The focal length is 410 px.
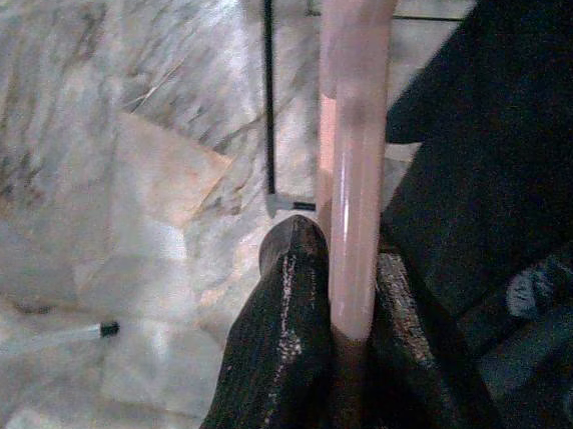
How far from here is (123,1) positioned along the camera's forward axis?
46.66 inches

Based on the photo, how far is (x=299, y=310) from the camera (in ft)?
0.200

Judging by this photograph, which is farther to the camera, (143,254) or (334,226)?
(143,254)

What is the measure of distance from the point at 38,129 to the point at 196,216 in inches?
18.69

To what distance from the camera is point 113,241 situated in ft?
2.870

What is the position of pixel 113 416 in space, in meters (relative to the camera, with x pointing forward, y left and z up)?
(0.743, 0.309, -0.363)

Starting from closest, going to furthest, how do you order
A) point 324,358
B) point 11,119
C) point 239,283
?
1. point 324,358
2. point 239,283
3. point 11,119

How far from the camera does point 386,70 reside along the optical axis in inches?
2.34

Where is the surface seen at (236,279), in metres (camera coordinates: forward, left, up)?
(0.828, 0.100, -0.132)

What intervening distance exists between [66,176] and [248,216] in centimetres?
43.7

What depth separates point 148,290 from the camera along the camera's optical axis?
2.725 ft

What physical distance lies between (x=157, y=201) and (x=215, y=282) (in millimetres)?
232

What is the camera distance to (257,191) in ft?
2.974

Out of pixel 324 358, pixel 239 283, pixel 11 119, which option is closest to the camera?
pixel 324 358

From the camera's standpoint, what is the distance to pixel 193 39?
111.2 cm

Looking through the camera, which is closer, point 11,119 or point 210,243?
point 210,243

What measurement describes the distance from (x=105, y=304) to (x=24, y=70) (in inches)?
27.65

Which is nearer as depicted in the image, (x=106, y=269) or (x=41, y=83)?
(x=106, y=269)

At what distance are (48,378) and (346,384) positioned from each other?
890 mm

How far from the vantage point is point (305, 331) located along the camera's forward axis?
5.8cm

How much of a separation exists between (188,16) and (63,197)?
0.616 metres

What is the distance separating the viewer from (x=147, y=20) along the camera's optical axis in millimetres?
1150

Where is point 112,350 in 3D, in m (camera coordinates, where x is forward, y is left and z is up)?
(0.789, 0.331, -0.260)
